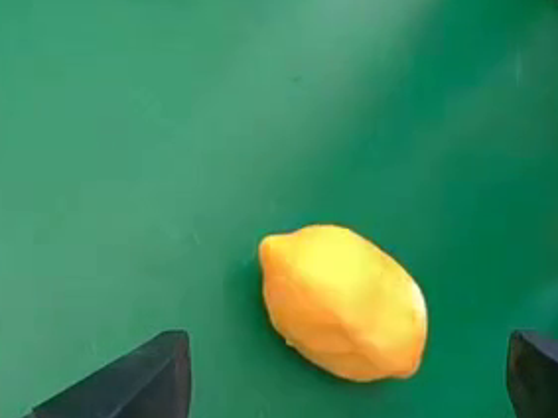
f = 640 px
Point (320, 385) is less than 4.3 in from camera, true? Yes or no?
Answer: no
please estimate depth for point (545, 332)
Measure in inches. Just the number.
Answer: 13.4
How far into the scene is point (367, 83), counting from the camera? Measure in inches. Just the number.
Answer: 13.9
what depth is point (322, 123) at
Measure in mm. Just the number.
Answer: 325
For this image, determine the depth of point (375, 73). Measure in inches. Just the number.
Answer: 14.2
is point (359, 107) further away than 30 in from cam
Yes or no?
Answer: no
